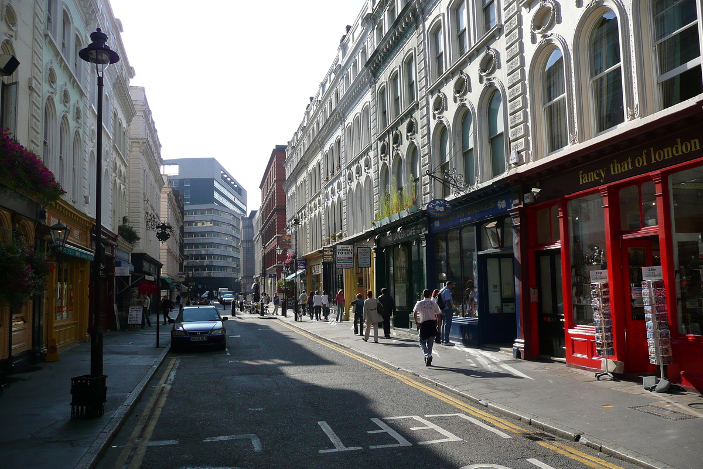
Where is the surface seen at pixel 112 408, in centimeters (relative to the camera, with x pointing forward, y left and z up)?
(893, 386, -280)

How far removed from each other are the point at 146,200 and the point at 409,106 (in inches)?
1000

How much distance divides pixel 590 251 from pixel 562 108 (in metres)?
3.47

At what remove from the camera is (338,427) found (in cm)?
775

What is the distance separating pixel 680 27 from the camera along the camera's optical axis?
9688 millimetres

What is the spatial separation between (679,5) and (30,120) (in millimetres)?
15024

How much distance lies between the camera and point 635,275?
35.6 feet

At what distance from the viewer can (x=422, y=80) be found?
20.7 metres

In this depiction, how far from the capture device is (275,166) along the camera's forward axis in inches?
2847

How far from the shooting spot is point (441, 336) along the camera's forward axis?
1809 cm

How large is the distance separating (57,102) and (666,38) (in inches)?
648

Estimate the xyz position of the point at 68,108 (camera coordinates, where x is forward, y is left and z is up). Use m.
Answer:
(18.53, 9.48, 4.21)

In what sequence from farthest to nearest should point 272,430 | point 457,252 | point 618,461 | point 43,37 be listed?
point 457,252, point 43,37, point 272,430, point 618,461

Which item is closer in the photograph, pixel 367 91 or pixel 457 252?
pixel 457 252

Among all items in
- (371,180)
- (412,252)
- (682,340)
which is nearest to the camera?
(682,340)

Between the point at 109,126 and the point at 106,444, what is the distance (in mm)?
23860

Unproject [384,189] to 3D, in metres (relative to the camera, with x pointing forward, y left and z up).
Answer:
(25.47, -1.50, 2.06)

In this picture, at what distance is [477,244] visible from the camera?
16.5 meters

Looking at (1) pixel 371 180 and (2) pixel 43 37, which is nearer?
(2) pixel 43 37

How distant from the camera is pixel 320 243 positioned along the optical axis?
4138cm

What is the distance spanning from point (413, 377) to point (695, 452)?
6593 millimetres

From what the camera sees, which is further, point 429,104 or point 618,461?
point 429,104

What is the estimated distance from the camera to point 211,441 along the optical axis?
7160 millimetres
